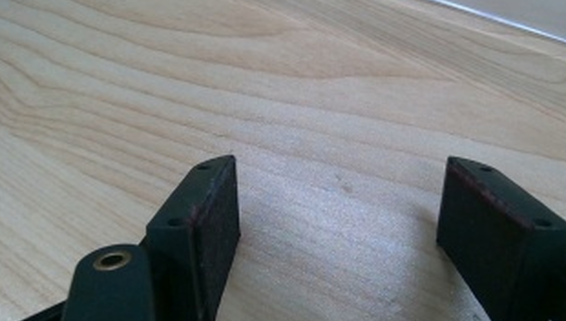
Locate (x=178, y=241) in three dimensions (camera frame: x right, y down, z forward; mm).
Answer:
(-17, 13, 65)

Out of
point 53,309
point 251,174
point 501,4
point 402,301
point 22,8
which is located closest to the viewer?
point 53,309

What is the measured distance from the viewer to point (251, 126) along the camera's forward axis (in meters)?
0.128

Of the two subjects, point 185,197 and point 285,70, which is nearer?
point 185,197

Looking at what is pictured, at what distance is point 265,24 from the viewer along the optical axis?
15.1 cm

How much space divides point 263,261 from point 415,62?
0.087m

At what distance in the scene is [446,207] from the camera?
90 millimetres

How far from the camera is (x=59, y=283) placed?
10.7 cm

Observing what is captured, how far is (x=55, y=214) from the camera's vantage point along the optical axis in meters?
0.117

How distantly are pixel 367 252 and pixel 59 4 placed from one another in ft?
0.496

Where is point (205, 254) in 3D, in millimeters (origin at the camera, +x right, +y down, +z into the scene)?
(-13, 16, 69)

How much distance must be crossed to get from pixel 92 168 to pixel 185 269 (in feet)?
0.241

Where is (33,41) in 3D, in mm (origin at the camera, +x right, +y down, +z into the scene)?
(-91, -44, 153)

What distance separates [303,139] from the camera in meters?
0.125

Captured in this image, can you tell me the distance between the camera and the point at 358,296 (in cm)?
9.9

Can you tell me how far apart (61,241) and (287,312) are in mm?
66

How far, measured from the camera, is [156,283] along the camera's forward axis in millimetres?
66

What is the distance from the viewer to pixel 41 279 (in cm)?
10.7

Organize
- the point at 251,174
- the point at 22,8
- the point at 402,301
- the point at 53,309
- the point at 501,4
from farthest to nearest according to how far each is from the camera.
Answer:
1. the point at 22,8
2. the point at 501,4
3. the point at 251,174
4. the point at 402,301
5. the point at 53,309

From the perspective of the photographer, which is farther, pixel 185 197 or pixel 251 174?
pixel 251 174

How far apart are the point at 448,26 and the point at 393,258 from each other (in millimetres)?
93

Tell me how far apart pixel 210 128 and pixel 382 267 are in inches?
2.66

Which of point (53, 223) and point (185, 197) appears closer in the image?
point (185, 197)
